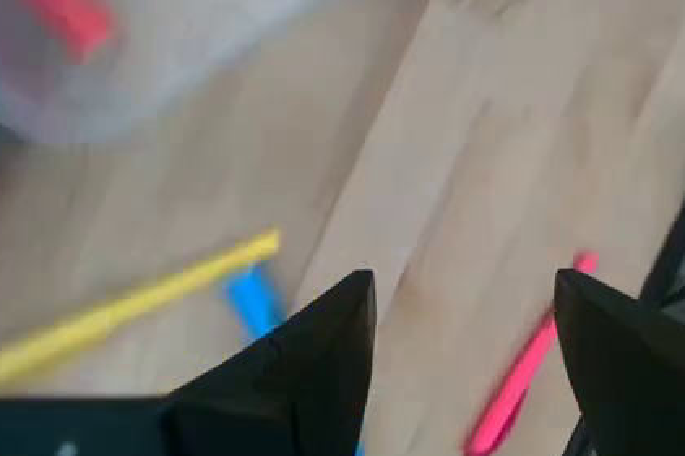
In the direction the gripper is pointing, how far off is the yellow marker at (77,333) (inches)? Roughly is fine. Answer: 4 in
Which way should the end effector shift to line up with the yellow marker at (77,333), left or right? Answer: left
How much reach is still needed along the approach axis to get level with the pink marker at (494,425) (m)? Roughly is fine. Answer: 0.14 m
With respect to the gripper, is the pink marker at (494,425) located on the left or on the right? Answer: right
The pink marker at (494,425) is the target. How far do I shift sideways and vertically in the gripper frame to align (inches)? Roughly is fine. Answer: right by 1 in, down by 7 in
